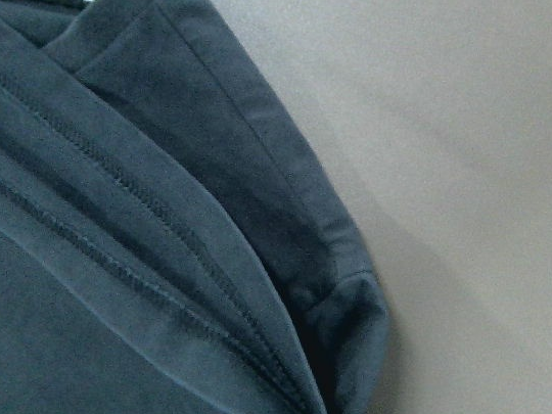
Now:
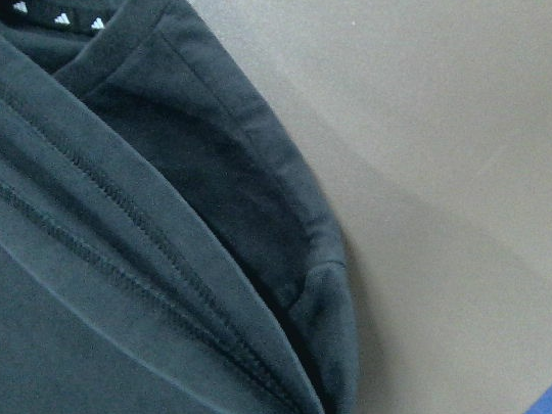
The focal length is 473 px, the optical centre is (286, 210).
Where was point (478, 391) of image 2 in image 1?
out of view
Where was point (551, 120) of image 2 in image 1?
out of view
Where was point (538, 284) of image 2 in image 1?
out of view
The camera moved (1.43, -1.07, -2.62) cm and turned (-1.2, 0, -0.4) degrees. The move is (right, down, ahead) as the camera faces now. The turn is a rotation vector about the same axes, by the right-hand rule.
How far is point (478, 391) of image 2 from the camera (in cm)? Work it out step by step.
Match in image 1: out of view, so can't triangulate
Depth by eye ~ 19.2 cm
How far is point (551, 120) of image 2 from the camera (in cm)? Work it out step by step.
Match in image 1: out of view, so can't triangulate
Depth by eye ~ 18.8 cm
